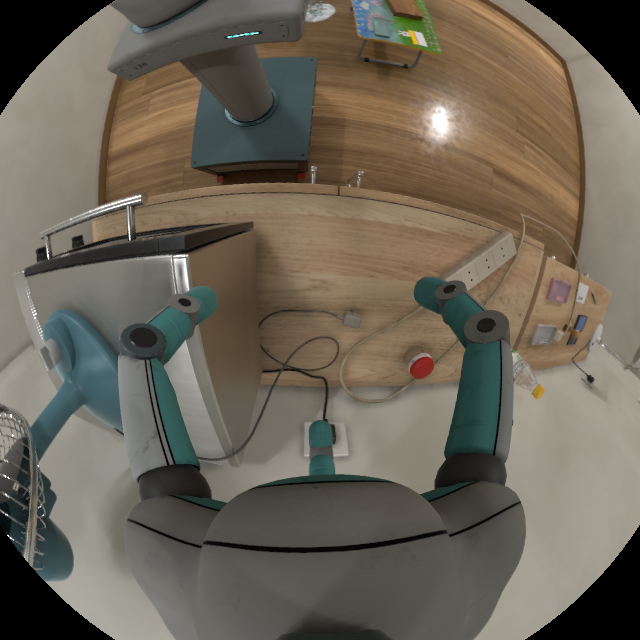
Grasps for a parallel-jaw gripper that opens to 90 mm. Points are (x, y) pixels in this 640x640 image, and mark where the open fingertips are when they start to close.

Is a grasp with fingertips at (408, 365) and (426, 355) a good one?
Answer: No

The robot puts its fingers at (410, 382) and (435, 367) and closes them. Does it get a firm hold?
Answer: No

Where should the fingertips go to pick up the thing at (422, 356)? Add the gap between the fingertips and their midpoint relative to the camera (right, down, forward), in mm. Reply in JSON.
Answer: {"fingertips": [[403, 371], [432, 351]], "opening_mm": 83, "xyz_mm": [228, 96, 492]}

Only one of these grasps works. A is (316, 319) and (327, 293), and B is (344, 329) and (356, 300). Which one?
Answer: B

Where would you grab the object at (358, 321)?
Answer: [[343, 327], [354, 301]]

